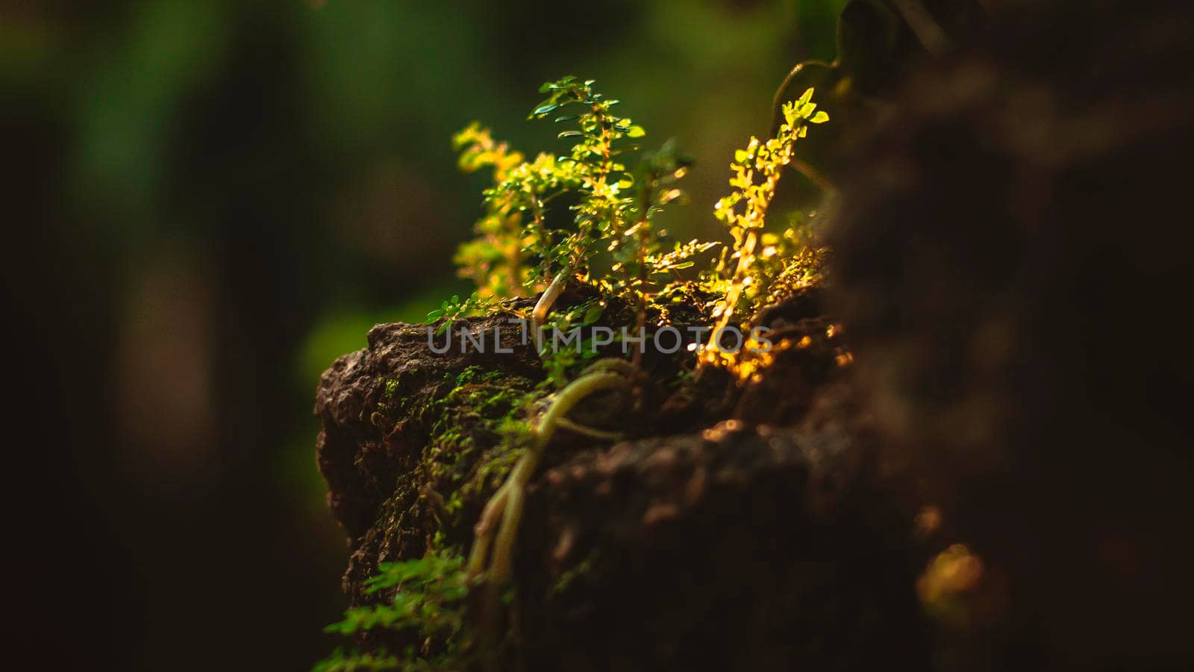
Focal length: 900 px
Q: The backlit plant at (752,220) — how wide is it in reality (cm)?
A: around 2.1 cm
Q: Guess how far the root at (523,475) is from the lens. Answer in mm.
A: around 177 mm
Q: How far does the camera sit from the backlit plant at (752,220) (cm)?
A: around 20.9 cm
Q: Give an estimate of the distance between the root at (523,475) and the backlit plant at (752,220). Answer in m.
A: around 0.081 m
